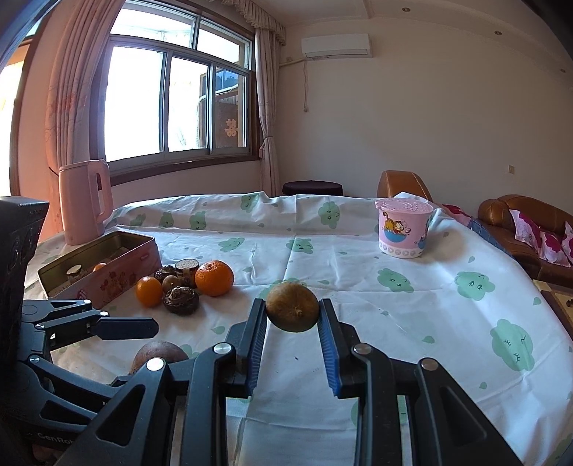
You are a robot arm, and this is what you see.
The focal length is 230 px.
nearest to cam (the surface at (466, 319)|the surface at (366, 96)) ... The surface at (466, 319)
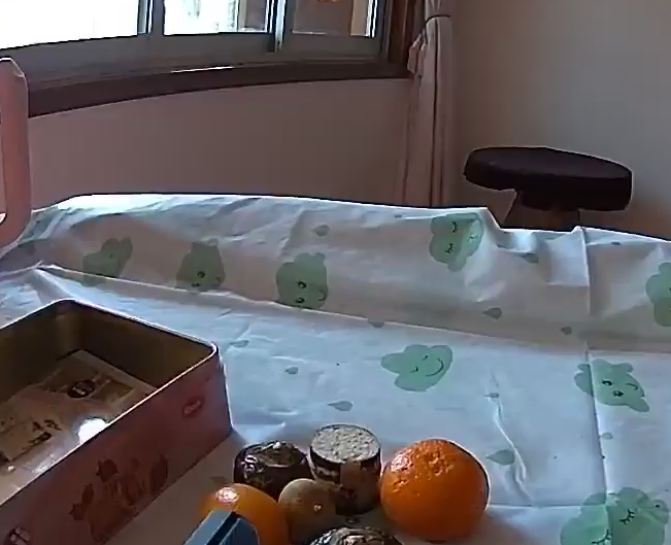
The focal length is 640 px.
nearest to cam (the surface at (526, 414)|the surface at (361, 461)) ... The surface at (361, 461)
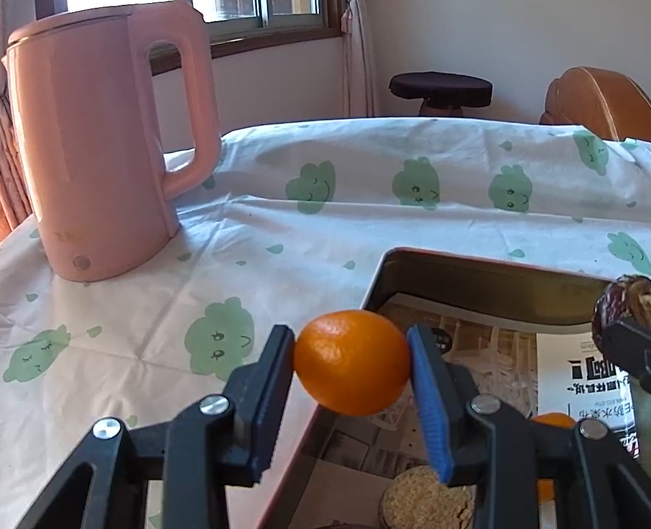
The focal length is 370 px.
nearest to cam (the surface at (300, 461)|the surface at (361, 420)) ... The surface at (300, 461)
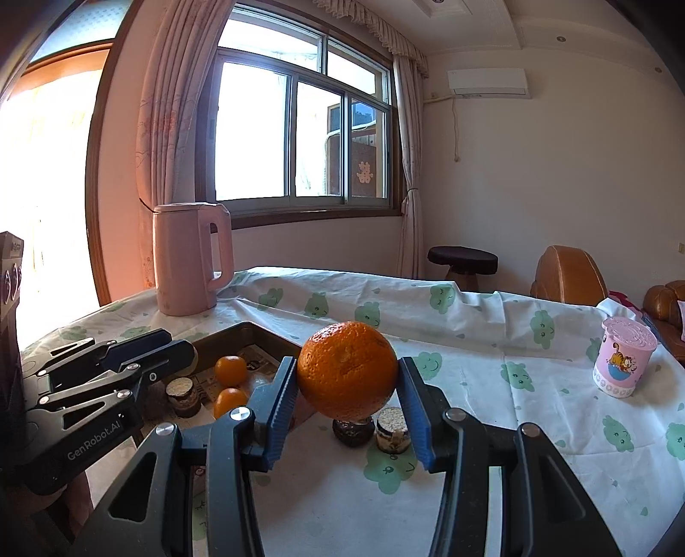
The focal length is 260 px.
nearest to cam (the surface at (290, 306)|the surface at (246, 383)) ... The surface at (246, 383)
